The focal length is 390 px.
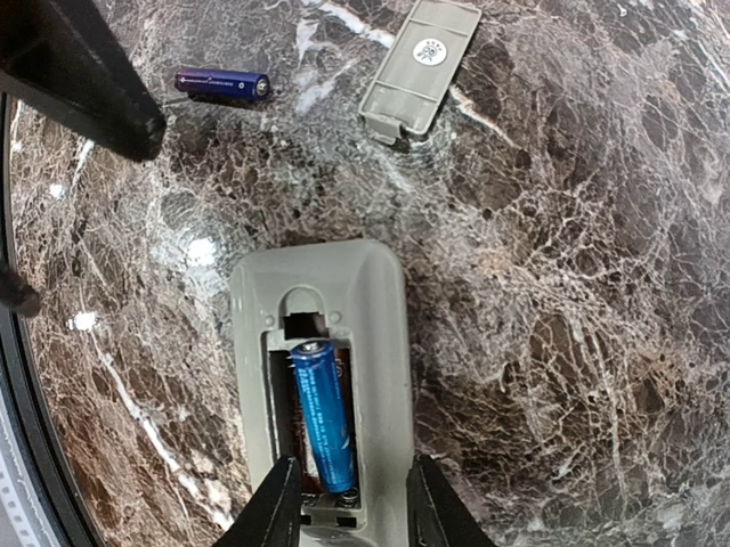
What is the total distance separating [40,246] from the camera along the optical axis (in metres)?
0.163

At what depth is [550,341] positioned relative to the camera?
0.334 ft

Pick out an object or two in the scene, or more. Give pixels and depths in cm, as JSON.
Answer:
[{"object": "cover", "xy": [422, 64], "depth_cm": 11.4}, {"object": "loose battery", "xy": [221, 82], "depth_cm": 12.7}, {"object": "remote control", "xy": [382, 331], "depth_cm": 9.7}]

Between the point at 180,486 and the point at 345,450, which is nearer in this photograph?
the point at 345,450

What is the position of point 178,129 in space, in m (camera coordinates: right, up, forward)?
(-0.072, 0.059, 0.141)

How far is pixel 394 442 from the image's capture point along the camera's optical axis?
9.4 centimetres

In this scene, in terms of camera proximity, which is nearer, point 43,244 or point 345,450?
point 345,450

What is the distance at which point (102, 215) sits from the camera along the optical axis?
150mm

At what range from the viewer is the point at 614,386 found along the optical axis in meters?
0.095

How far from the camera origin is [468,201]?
11.1 centimetres

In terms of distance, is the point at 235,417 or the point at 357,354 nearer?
the point at 357,354

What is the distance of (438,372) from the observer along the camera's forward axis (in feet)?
0.359

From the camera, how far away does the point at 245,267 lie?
0.107 metres

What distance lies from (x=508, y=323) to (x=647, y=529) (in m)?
0.092

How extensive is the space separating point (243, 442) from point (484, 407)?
0.266ft

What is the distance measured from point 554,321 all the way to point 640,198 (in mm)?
48

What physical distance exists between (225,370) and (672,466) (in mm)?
156

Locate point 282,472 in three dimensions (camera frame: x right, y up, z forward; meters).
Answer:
(-0.017, -0.045, 0.081)
